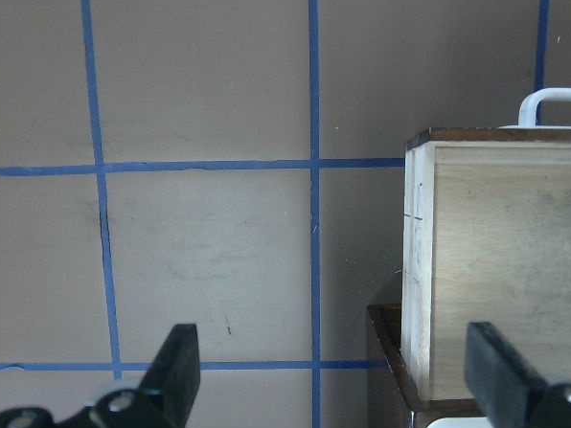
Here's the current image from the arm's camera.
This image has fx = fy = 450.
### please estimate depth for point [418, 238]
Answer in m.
Estimated at 0.341 m.

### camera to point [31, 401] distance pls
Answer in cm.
54.0 cm or so.

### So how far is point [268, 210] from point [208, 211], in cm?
~6.7 cm

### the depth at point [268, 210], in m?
It's 0.497 m away.

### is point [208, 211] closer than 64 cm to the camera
Yes.

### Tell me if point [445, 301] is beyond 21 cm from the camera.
Yes.

